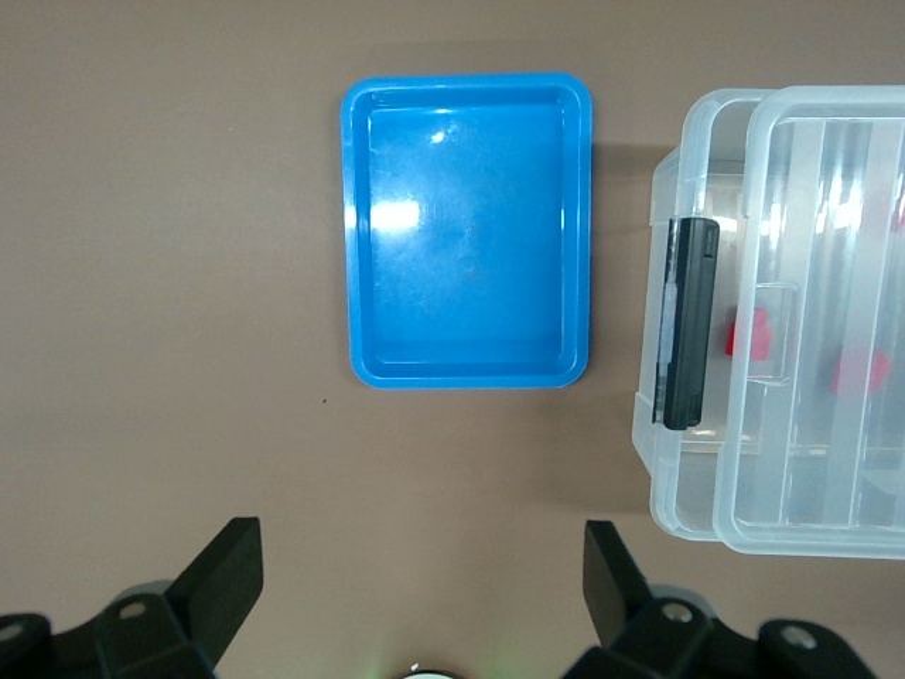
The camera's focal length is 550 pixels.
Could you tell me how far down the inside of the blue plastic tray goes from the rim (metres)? 0.026
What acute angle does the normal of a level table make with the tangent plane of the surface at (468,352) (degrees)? 89
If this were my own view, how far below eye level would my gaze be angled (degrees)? 82
